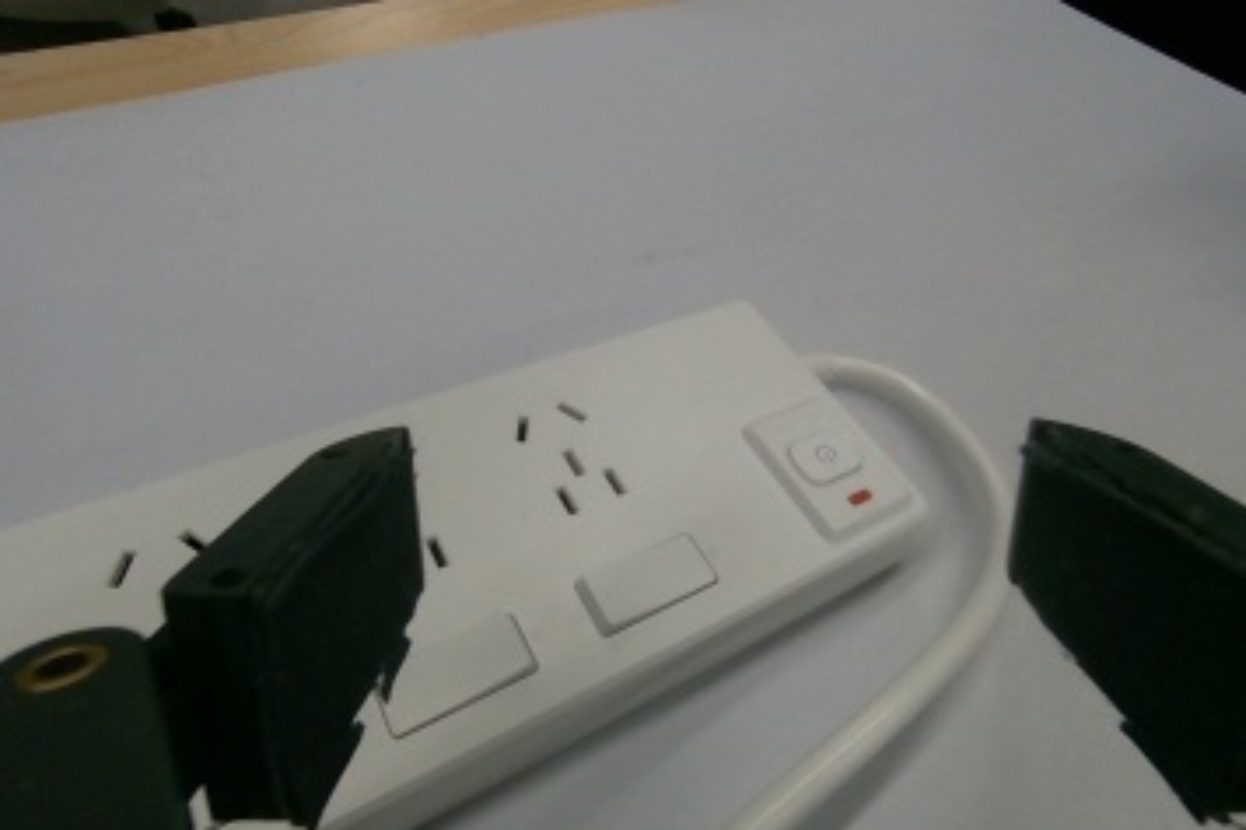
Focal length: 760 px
Input: how far apart the switch at pixel [645, 583] and the power strip at pixel [666, 499]
[A] 7 in
[B] 2 in
[C] 4 in
[D] 1 in
Output: [D] 1 in
Input: Range to the power strip at pixel [666, 499]?
[A] 7 in
[B] 3 in
Output: [A] 7 in
Input: Is the width of the switch at pixel [645, 583] above 0.99 in?
[A] No
[B] Yes
Output: [A] No
Input: camera to the switch at pixel [645, 583] distance pls
[A] 4 in
[B] 9 in
[C] 6 in
Output: [C] 6 in
